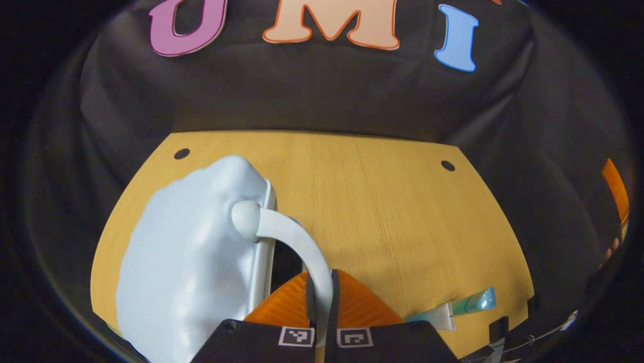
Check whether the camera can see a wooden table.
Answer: Yes.
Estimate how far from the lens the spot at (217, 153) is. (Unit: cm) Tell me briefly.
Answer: From the lens, the spot at (217, 153) is about 53.2 cm away.
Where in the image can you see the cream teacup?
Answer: I can't find the cream teacup in this picture.
